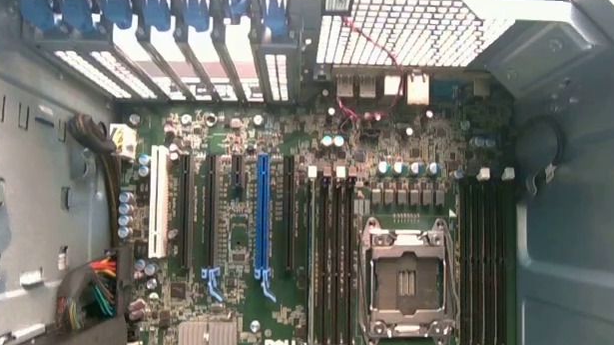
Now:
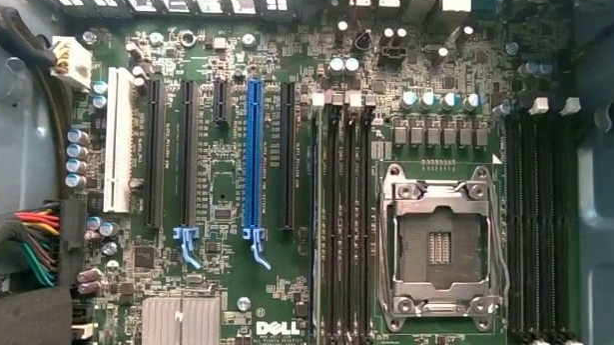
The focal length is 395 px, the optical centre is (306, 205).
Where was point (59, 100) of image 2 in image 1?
[113, 171]
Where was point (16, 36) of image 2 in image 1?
[92, 138]
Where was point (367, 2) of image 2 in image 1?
[350, 93]
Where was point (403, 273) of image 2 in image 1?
[378, 303]
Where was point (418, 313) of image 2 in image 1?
[390, 334]
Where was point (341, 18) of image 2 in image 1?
[331, 103]
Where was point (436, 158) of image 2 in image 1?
[405, 212]
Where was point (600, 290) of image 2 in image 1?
[529, 316]
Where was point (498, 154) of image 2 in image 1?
[454, 209]
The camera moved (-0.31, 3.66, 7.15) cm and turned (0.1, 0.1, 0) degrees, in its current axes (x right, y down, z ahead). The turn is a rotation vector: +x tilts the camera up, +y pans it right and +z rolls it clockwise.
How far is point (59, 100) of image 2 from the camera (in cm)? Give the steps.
Match in image 1: (113, 171)
Lens distortion: small
Corrected for the turn = (113, 171) rotated by (-0.1, -0.1, 0) degrees = (112, 172)
Disparity in y = 172 - 100 = 72 px
Pixels from centre = 172 - 205 = -33 px
Depth = (focal length * move down - pixels from centre * move ahead) / disparity = (395 * 3.66 - (-33) * 7.15) / 72 = (1445.7 - (-235.95)) / 72 = 1681.65 / 72 = 23.4 cm
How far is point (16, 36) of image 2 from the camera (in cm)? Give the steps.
Match in image 1: (92, 138)
Lens distortion: small
Corrected for the turn = (92, 138) rotated by (-0.1, -0.1, 0) degrees = (91, 139)
Disparity in y = 139 - 36 = 103 px
Pixels from centre = 139 - 205 = -66 px
Depth = (focal length * move down - pixels from centre * move ahead) / disparity = (395 * 3.66 - (-66) * 7.15) / 103 = (1445.7 - (-471.9)) / 103 = 1917.6 / 103 = 18.6 cm
